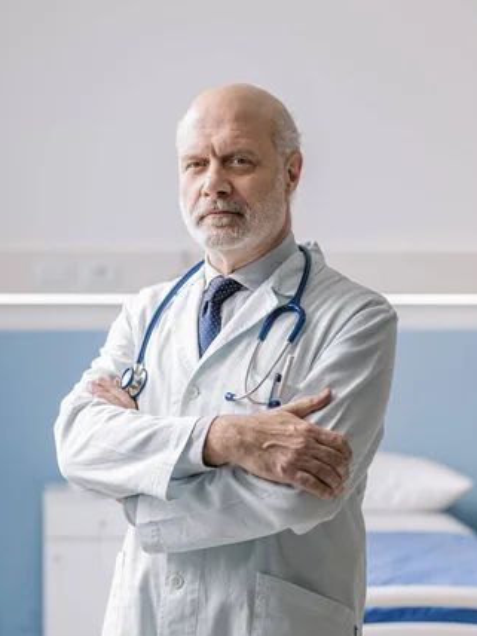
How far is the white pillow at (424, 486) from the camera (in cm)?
404.7
